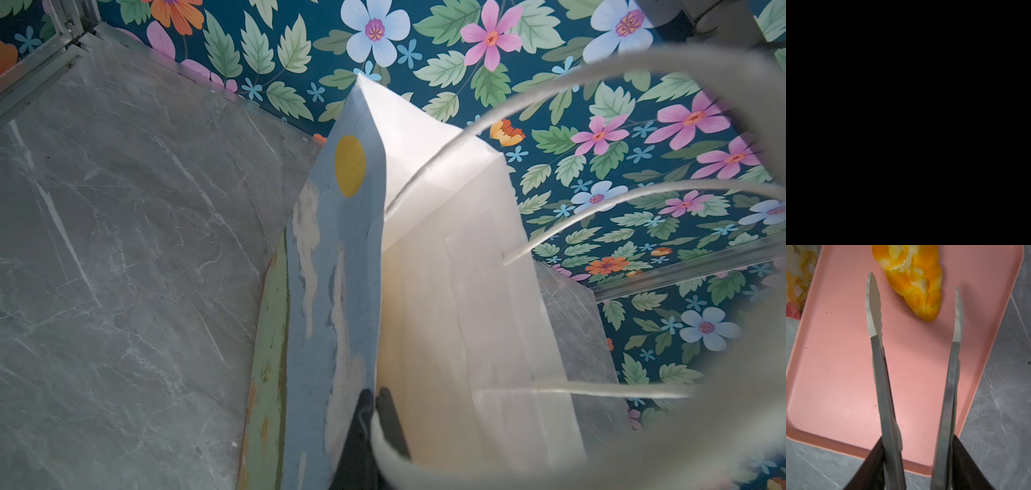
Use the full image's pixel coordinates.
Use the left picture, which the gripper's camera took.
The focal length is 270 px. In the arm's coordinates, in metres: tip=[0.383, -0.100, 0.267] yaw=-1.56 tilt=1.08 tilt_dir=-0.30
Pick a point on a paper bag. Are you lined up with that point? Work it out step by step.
Paper bag: pixel (336, 276)
Where the gripper would land if lowered straight down: (343, 408)
Gap right in the image ≈ -0.008 m
Gap up in the image ≈ 0.054 m
Image right, in the arm's axes = (cos(yaw), sin(yaw)) = (cos(-1.56), sin(-1.56)) = (0.011, -1.000)
Image up, in the arm's axes = (-sin(yaw), cos(yaw)) = (1.000, 0.011)
Move = gap right × image right + gap up × image up = -0.008 × (0.011, -1.000) + 0.054 × (1.000, 0.011) = (0.054, 0.009) m
Goal = tip + move = (0.383, -0.100) + (0.054, 0.009) = (0.437, -0.091) m
Distance to move = √(0.054² + 0.009²) = 0.055 m
Lined up (within 0.02 m)? 0.055 ≥ 0.02, so no
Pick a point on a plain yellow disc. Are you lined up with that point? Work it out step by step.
Plain yellow disc: pixel (351, 166)
Where the gripper would land if lowered straight down: (343, 408)
Gap right in the image ≈ -0.012 m, ignoring height (the point only appears right of the landing spot because of the viewpoint)
Gap up in the image ≈ 0.106 m
Image right, in the arm's axes = (cos(yaw), sin(yaw)) = (cos(-1.56), sin(-1.56)) = (0.011, -1.000)
Image up, in the arm's axes = (-sin(yaw), cos(yaw)) = (1.000, 0.011)
Move = gap right × image right + gap up × image up = -0.012 × (0.011, -1.000) + 0.106 × (1.000, 0.011) = (0.106, 0.013) m
Goal = tip + move = (0.383, -0.100) + (0.106, 0.013) = (0.489, -0.087) m
Distance to move = √(0.106² + 0.013²) = 0.107 m
Lined up (within 0.02 m)? 0.107 ≥ 0.02, so no
